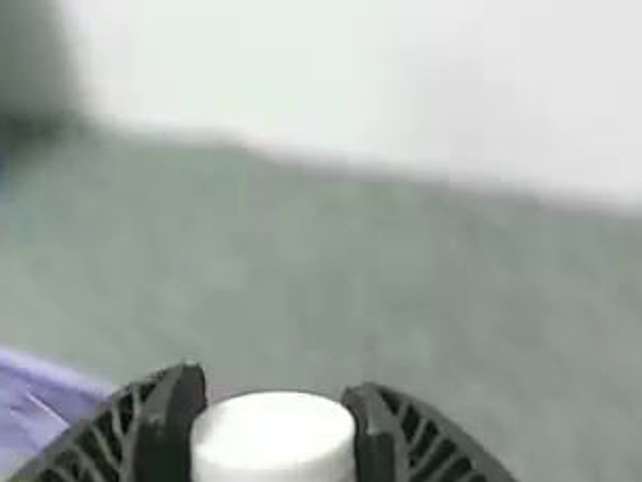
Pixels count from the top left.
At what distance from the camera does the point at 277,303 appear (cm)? Approximately 49.3 cm.
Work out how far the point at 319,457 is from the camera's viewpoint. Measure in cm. Approximately 11.5 cm.
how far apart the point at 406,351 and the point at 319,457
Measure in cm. Approximately 34.5 cm.
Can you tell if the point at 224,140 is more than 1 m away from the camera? No.
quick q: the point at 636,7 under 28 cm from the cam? No.
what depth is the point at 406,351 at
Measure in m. Approximately 0.456 m.
